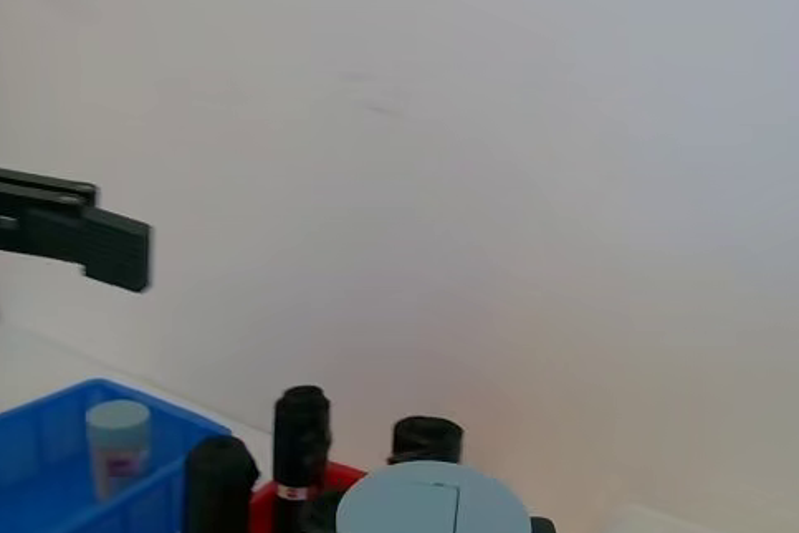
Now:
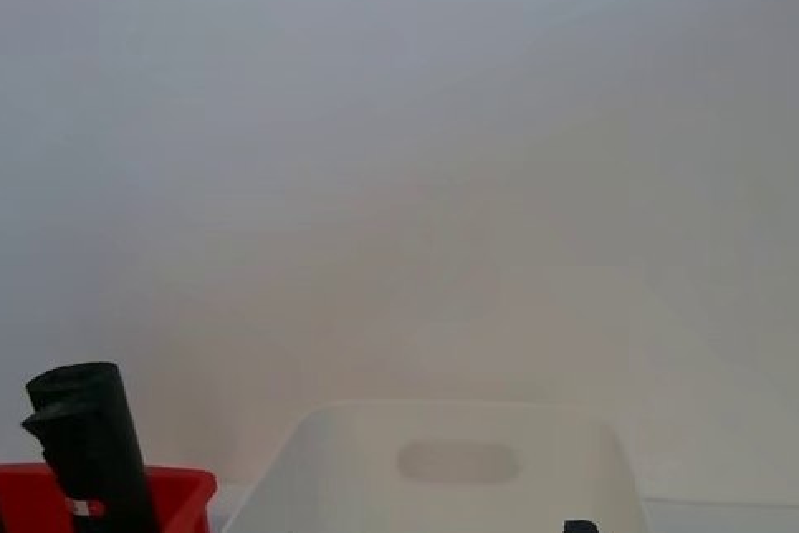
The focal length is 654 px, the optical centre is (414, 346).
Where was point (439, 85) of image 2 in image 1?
out of view
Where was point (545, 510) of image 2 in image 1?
out of view
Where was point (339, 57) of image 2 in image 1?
[718, 200]
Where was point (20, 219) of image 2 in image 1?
[384, 262]
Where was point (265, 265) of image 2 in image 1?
[582, 357]
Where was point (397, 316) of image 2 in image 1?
[694, 437]
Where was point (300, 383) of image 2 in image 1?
[578, 464]
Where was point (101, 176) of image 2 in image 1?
[463, 246]
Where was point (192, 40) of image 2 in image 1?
[582, 156]
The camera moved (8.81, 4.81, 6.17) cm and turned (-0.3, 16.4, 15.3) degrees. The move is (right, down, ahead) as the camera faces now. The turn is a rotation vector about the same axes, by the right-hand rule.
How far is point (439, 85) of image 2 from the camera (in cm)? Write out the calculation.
In image 1: out of view, so can't triangulate
Depth by eye ≈ 40.7 cm
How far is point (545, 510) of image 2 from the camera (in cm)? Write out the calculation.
In image 1: out of view, so can't triangulate
Depth by eye ≈ 41.7 cm
